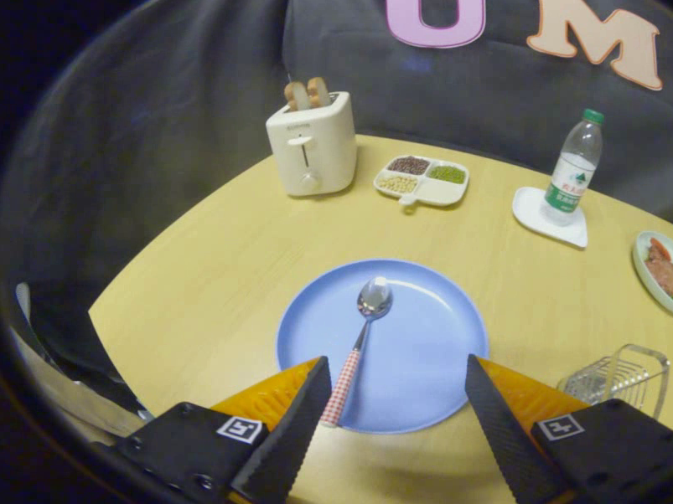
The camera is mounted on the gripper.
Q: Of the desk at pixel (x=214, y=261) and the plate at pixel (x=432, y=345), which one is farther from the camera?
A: The farther one is the desk.
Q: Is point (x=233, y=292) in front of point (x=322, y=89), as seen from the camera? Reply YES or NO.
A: YES.
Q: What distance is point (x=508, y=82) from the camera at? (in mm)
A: Maybe 408 millimetres.
